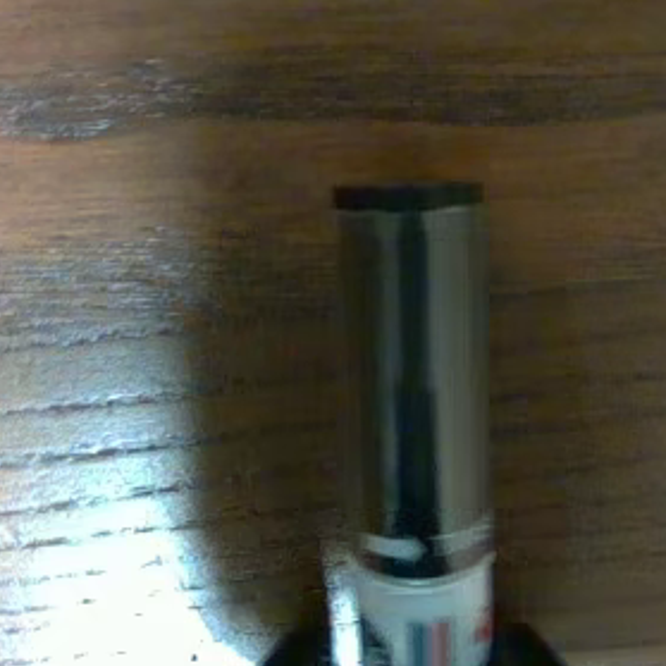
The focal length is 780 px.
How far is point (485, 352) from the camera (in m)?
0.081
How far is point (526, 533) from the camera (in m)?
0.094
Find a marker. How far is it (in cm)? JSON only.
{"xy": [409, 223], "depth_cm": 7.3}
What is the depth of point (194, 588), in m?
0.095
